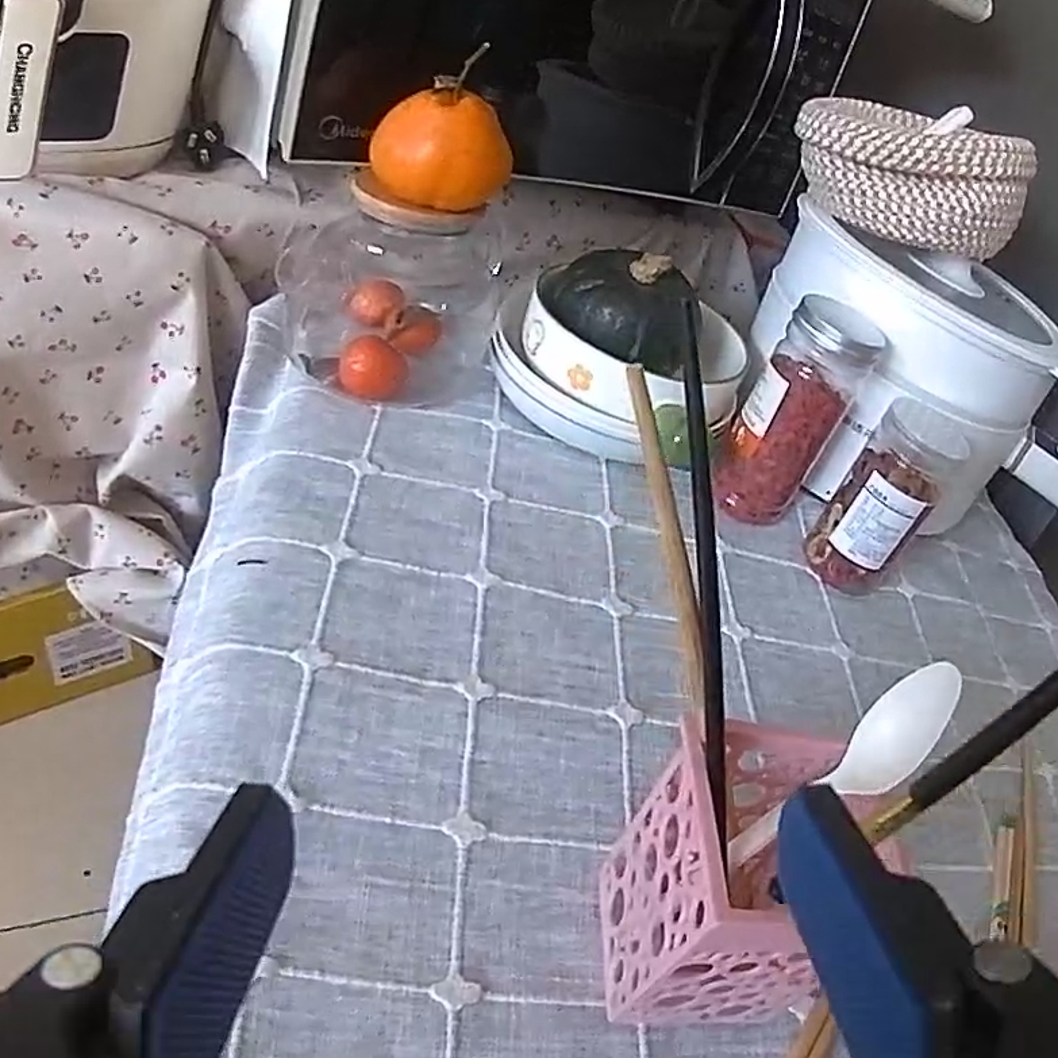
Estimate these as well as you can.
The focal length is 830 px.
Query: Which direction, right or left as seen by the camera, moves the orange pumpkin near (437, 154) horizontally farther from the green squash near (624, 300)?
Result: left
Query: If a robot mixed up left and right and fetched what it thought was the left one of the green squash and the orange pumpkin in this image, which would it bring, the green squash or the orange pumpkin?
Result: the green squash
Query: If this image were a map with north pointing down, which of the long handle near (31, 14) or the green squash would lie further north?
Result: the green squash
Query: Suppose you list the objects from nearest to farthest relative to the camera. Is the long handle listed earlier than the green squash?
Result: yes
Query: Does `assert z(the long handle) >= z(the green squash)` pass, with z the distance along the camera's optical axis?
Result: no
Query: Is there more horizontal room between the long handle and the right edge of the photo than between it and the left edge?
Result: yes
